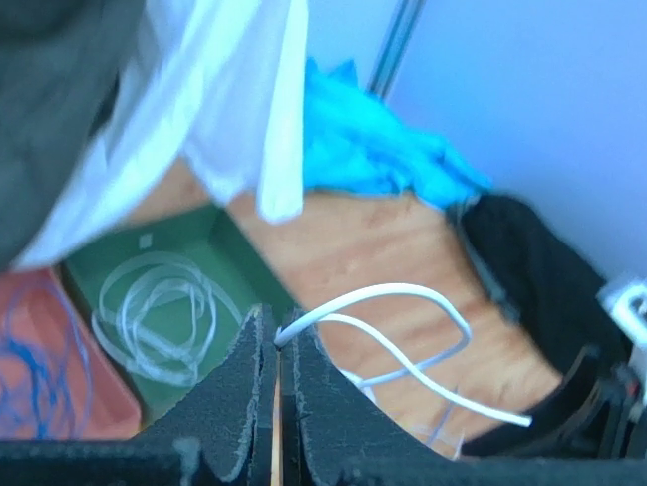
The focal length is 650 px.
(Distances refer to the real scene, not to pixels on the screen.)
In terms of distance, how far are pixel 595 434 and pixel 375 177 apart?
52.3 cm

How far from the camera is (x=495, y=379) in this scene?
724mm

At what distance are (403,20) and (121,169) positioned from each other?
634mm

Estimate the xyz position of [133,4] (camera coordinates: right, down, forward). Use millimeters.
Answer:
(-128, -160, 426)

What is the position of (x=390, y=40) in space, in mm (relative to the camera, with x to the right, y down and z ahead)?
(104, -324, 1045)

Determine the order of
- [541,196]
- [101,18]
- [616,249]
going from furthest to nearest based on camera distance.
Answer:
[541,196], [616,249], [101,18]

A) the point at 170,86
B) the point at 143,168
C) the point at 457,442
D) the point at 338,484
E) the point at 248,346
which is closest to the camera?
the point at 338,484

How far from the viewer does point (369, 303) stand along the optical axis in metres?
0.750

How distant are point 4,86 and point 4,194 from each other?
93 mm

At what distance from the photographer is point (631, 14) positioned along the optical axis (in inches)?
30.06

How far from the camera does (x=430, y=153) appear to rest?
0.925 meters

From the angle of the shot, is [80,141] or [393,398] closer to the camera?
[80,141]

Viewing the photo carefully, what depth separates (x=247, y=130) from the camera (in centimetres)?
51.8

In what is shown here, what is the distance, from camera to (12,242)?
0.485 metres

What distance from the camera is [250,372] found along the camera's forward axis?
0.328 feet

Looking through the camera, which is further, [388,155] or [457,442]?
[388,155]

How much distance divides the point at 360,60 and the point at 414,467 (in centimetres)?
107.0

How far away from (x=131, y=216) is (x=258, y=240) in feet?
0.498

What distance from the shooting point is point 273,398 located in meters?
0.094

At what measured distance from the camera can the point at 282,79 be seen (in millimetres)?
477

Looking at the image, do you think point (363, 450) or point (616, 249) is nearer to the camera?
point (363, 450)

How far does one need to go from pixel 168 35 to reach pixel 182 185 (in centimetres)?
33.5

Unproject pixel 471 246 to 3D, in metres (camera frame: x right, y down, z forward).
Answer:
(0.182, 0.005, 0.823)
